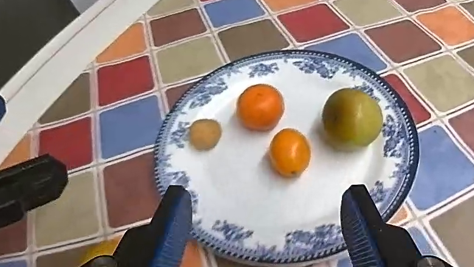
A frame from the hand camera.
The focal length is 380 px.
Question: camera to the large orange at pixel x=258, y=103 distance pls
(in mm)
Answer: From the viewpoint of this photo, the large orange at pixel x=258, y=103 is 307 mm away.

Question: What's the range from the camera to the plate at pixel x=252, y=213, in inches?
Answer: The range from the camera to the plate at pixel x=252, y=213 is 10.5 in.

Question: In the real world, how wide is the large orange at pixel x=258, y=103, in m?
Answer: A grasp on the large orange at pixel x=258, y=103 requires a jaw opening of about 0.039 m.

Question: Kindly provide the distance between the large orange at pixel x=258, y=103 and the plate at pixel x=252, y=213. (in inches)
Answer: Between the large orange at pixel x=258, y=103 and the plate at pixel x=252, y=213, the distance is 3.5 in.

